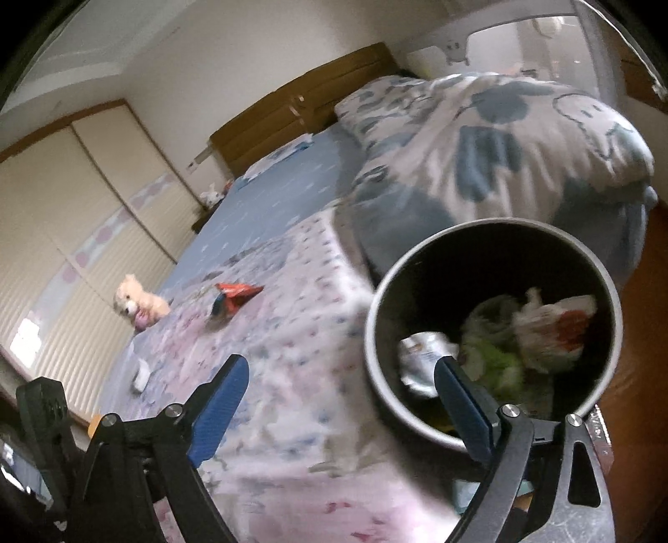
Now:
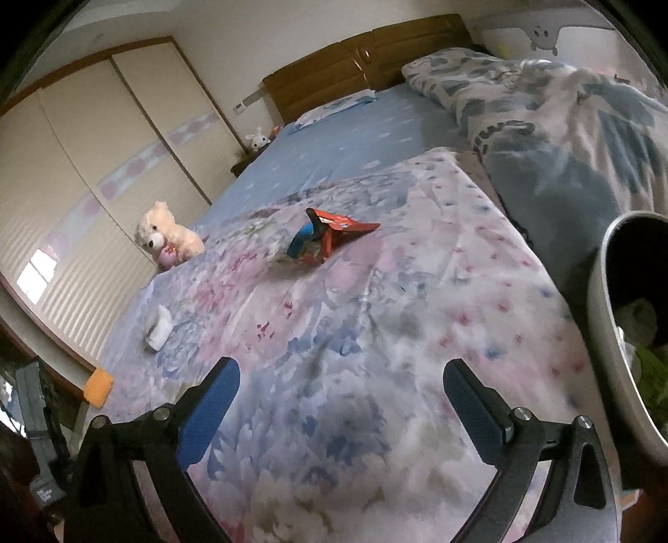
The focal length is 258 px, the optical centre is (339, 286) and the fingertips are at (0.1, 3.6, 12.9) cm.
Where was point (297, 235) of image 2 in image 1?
[216, 301]
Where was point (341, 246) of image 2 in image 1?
[244, 304]
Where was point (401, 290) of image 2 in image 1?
[266, 329]
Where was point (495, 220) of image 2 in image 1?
[330, 270]
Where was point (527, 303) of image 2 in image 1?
[328, 328]
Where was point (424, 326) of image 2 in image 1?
[270, 351]
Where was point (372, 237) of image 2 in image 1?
[260, 295]
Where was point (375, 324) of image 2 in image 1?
[250, 353]
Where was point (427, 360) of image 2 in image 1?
[269, 370]
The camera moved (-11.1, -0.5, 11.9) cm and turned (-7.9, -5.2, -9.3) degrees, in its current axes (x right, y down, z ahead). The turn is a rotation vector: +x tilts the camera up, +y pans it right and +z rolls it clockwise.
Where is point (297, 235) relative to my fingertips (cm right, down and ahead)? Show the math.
Same point in image 1: (216, 301)
Lens distortion: too large to triangulate
Depth ≈ 26.0 cm
Right of the camera ≈ -4.4 cm
Down from the camera ≈ -5.3 cm
From the fingertips = (right, down, depth) - fingertips = (-4.4, -5.3, 26.0) - (0.1, 3.6, 12.9) = (-4.5, -8.9, 13.1) cm
Would closing now pinch that exact spot? no
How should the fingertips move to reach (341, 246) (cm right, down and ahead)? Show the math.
Same point in image 1: (244, 304)
Lens distortion: too large to triangulate
Depth ≈ 26.1 cm
Right of the camera = (x - centre x) × depth / focal length = (341 - 339) × 26.1 / 258 = 0.2 cm
Down from the camera = (y - centre y) × depth / focal length = (246 - 286) × 26.1 / 258 = -4.0 cm
From the fingertips = (right, down, depth) - fingertips = (0.2, -4.0, 26.1) - (0.1, 3.6, 12.9) = (0.1, -7.6, 13.2) cm
Would closing now pinch that exact spot? no
